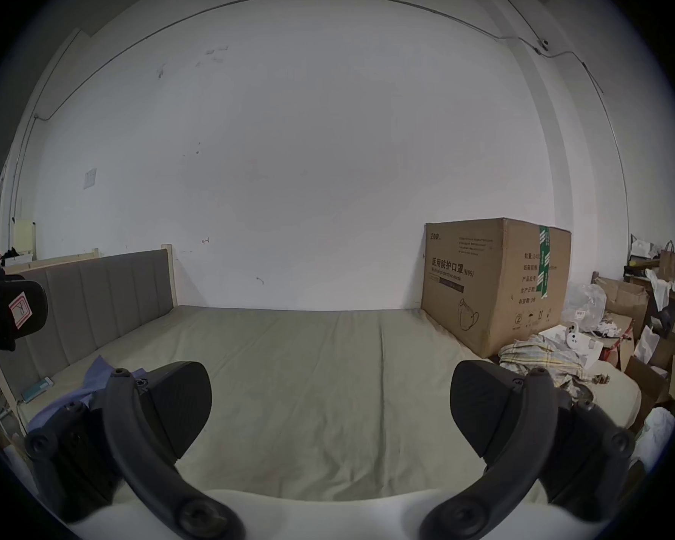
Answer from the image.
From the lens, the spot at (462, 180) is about 109 cm away.
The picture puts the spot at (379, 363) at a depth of 65 cm.
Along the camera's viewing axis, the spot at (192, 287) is 110 cm out.
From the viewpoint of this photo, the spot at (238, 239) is 108 cm away.
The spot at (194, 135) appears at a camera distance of 95 cm.
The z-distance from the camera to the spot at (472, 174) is 109 cm.
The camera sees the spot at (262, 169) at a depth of 104 cm.
